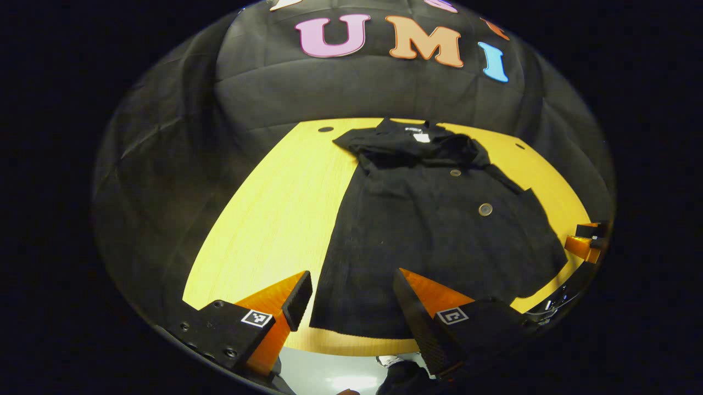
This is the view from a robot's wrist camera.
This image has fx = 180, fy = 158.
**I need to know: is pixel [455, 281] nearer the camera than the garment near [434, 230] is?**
yes

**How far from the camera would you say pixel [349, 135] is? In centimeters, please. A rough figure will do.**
approximately 44 centimeters

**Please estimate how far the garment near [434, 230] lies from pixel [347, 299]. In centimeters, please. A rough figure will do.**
approximately 15 centimeters

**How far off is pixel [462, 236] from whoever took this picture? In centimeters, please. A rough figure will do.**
approximately 20 centimeters

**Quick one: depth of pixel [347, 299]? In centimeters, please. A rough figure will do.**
approximately 16 centimeters

